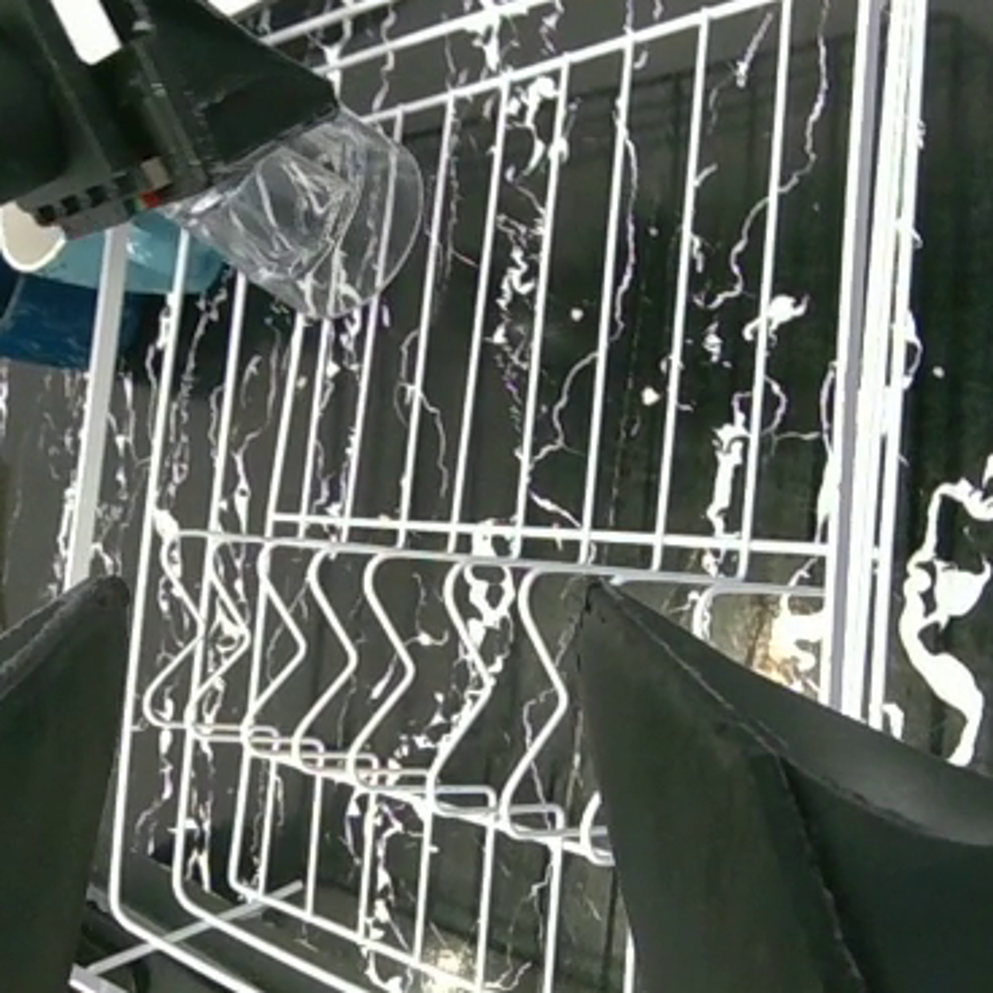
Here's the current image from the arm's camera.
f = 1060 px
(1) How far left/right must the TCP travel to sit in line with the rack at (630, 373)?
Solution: Right: 10.7 centimetres.
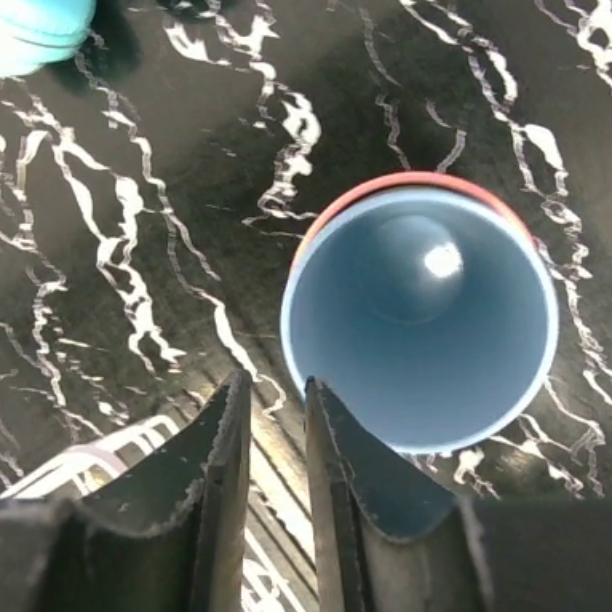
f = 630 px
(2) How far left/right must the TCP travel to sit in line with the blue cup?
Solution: Right: 6.7 centimetres.
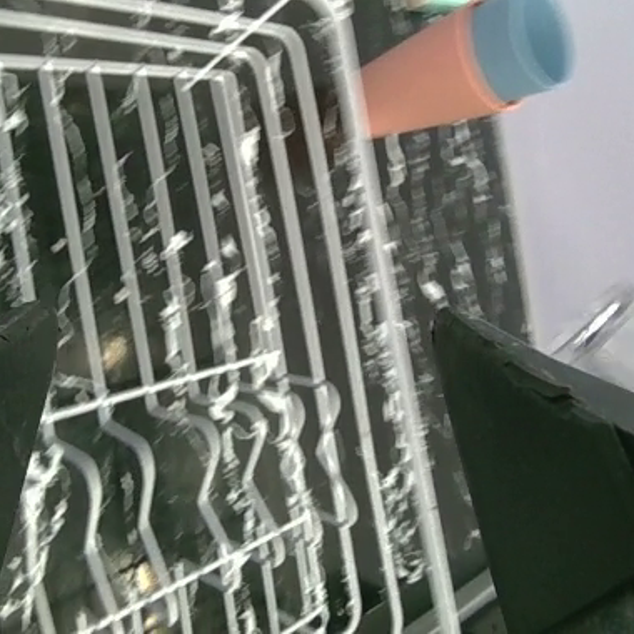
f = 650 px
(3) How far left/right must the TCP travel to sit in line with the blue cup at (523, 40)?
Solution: Right: 18.2 centimetres.
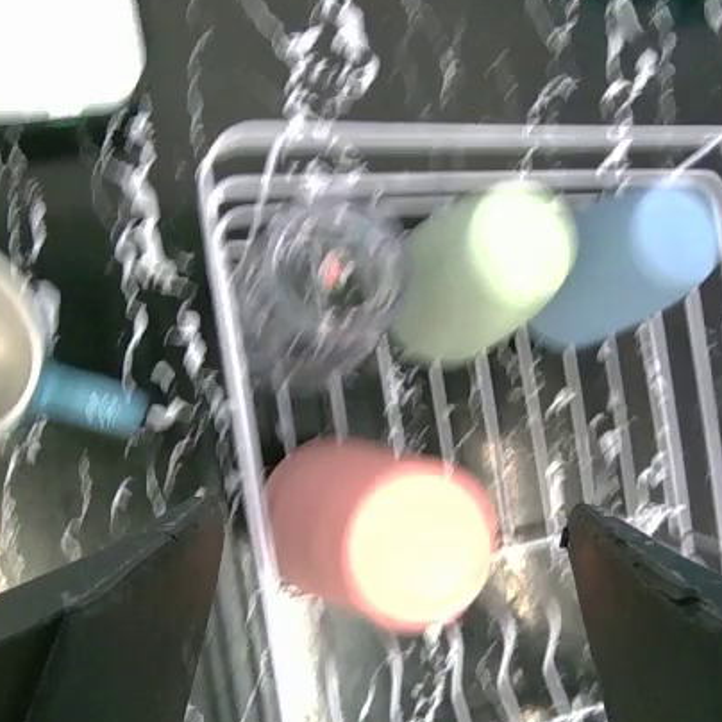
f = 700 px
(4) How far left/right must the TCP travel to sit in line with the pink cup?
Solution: Left: 0.6 centimetres.
